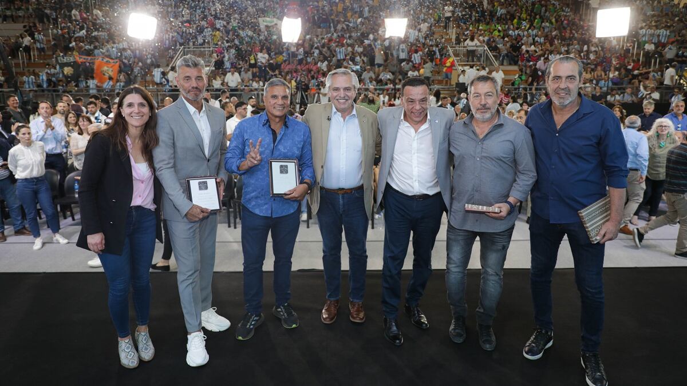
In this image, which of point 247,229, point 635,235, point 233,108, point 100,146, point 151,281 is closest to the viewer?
point 100,146

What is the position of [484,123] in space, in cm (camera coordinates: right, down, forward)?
(90, -44, 287)

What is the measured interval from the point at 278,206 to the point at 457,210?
119 cm

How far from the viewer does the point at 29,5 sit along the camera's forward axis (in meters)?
19.3

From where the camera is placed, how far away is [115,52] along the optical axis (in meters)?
16.4

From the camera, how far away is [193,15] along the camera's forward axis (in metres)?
22.9

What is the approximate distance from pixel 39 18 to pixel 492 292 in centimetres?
2238

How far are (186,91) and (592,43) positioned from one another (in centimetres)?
1900

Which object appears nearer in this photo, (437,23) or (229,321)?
(229,321)

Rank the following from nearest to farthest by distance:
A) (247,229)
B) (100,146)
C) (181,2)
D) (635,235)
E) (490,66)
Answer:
(100,146) → (247,229) → (635,235) → (490,66) → (181,2)

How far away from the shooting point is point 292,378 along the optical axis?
2693mm

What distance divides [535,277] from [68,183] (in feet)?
18.0

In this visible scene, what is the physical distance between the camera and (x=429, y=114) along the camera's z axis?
3010 mm

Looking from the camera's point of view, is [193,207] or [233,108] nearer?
[193,207]

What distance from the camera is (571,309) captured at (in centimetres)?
352

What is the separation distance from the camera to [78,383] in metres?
2.62

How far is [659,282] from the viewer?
399 cm

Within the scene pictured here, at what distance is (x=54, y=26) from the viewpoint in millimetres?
19156

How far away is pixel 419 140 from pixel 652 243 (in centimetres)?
390

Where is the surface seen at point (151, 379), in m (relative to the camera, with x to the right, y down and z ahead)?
(-1.14, 1.11, 2.69)

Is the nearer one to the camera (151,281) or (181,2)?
(151,281)

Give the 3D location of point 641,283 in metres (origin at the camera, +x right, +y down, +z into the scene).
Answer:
(2.63, 0.80, 3.97)

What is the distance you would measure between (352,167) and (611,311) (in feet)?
7.57
